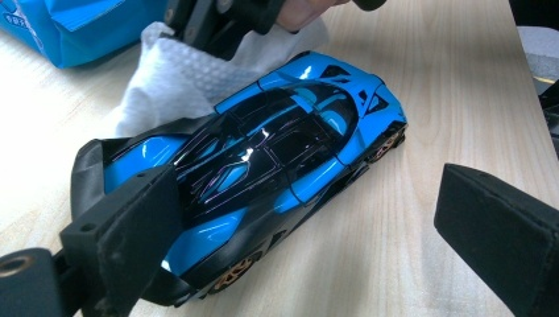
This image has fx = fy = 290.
i need the depth for the toy car near column 264, row 164
In mm, please.
Answer: 105 mm
i need the depth for the spot at pixel column 100, row 148
In mm, please.
Answer: 99 mm
i need the depth for the spot at pixel column 504, row 275
In mm, please.
Answer: 69 mm
